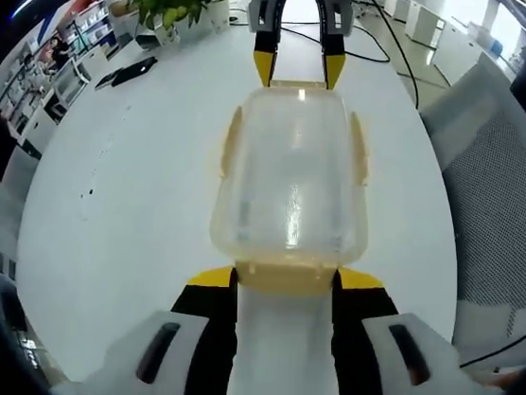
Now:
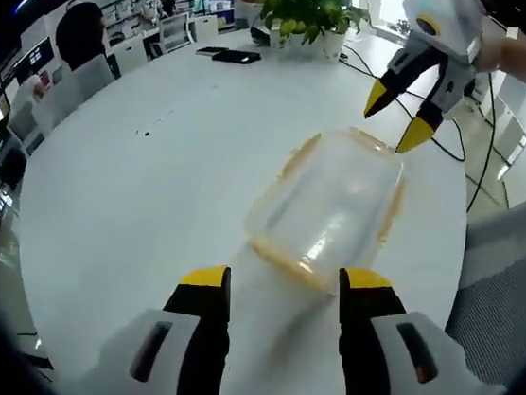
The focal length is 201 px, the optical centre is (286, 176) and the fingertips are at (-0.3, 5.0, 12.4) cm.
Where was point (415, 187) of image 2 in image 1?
[364, 109]
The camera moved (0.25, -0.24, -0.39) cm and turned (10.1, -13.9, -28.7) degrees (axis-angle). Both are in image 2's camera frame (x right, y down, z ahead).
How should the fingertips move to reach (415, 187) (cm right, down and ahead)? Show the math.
Same point in image 1: (364, 109)
Lens distortion: too large to triangulate
Depth by eye ≈ 27.7 cm
Right of the camera ≈ 21.1 cm
Down from the camera ≈ 1.7 cm
From the fingertips = (right, down, depth) − fingertips = (21.1, 1.7, 27.7) − (-0.3, 5.0, 12.4) = (21.4, -3.3, 15.3) cm
Between the fingers? no
